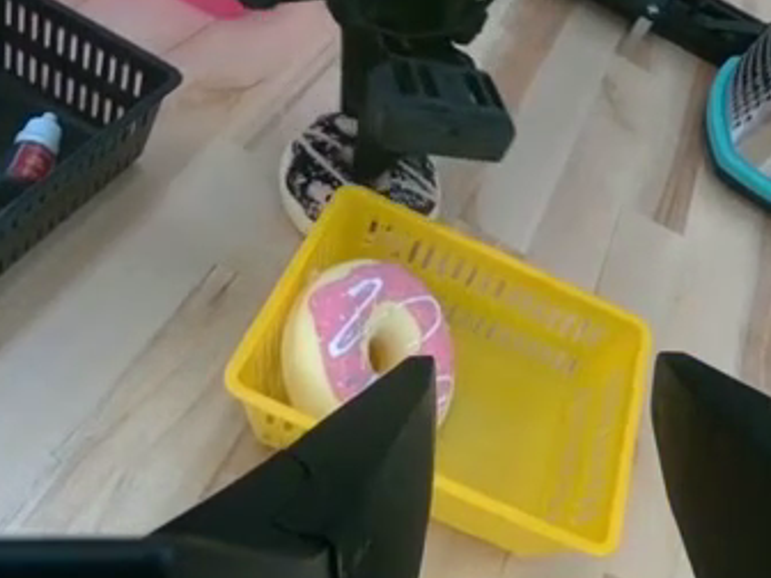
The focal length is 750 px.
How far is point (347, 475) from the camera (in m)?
0.068
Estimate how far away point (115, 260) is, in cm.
33.1
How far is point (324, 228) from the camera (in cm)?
31.2
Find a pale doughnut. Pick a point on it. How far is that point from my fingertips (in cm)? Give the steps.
Where the fingertips would meet: at (556, 387), depth ≈ 11.0 cm
Pale doughnut: at (368, 319), depth ≈ 29.3 cm
Ahead = object depth − fingertip depth = 29.3 − 11.0 = 18.3 cm
Right of the fingertips ≈ -5.7 cm
Down from the fingertips ≈ 0.6 cm
Total distance = √(ahead² + right² + down²) = √(18.3² + (-5.7)² + 0.6²) = 19.2 cm
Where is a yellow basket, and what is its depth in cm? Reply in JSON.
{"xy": [535, 446], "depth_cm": 34.8}
